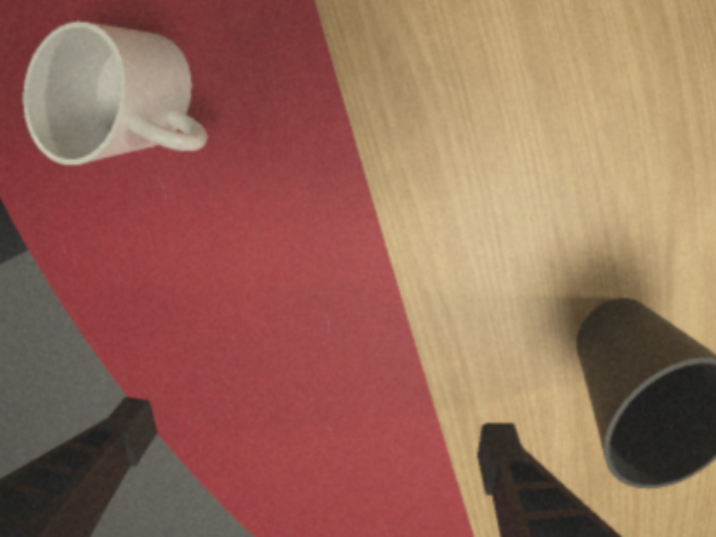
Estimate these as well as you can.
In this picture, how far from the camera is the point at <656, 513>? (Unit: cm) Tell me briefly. The point at <656, 513> sits about 36.1 centimeters away.
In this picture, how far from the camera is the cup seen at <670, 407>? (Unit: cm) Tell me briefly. The cup seen at <670, 407> sits about 25.9 centimeters away.
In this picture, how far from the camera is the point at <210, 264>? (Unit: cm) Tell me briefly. The point at <210, 264> sits about 33.3 centimeters away.
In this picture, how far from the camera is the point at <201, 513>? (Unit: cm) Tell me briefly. The point at <201, 513> sits about 167.0 centimeters away.
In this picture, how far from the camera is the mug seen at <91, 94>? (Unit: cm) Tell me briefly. The mug seen at <91, 94> sits about 29.1 centimeters away.
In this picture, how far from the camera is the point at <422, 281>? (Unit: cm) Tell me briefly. The point at <422, 281> sits about 31.4 centimeters away.
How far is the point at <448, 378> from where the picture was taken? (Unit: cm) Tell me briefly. The point at <448, 378> sits about 33.6 centimeters away.
